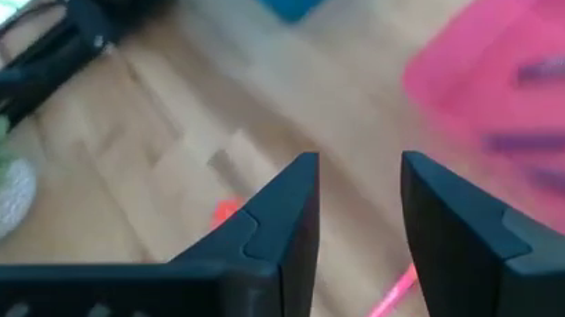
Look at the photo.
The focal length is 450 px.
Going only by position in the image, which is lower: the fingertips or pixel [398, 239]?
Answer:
pixel [398, 239]
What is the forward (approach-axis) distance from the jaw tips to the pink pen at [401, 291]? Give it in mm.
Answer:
160
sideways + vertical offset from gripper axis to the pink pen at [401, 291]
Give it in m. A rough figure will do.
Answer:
right by 0.05, down by 0.19
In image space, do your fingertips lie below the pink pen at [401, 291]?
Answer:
no
